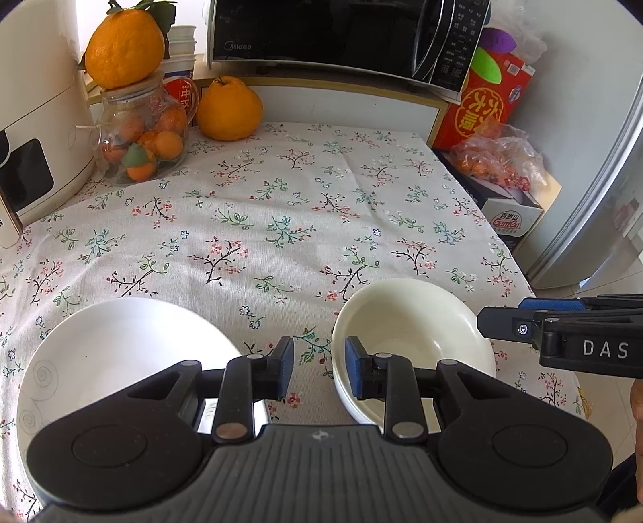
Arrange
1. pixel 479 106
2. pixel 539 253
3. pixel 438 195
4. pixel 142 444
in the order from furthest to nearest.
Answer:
pixel 539 253 → pixel 479 106 → pixel 438 195 → pixel 142 444

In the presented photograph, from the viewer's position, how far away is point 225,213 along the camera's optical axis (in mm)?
307

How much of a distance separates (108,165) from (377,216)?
35.1cm

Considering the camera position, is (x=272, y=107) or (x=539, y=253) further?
(x=539, y=253)

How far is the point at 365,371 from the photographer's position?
105 mm

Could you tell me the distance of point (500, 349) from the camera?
0.254m

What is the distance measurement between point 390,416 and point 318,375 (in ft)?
0.516

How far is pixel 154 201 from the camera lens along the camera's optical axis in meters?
0.290

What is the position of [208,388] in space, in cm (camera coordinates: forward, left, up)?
(9.0, 3.7, -3.8)

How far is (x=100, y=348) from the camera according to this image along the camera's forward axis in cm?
16.6

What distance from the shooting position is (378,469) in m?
0.048

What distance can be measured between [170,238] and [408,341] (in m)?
0.241

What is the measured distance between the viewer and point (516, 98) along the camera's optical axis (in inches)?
23.41

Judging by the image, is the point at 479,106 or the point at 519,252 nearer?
the point at 479,106

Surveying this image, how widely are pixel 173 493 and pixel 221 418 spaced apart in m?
0.026

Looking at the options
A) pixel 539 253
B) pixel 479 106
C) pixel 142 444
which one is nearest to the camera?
pixel 142 444

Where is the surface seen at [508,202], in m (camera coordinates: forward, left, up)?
(0.624, -0.473, 0.176)

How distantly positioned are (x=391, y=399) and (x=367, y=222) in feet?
0.912

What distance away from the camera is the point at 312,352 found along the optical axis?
0.227 m

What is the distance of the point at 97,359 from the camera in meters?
0.164

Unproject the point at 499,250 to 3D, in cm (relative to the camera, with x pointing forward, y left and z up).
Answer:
(34.8, -24.3, 3.2)

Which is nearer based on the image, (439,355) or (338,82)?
(439,355)

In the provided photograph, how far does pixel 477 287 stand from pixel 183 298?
11.90 inches
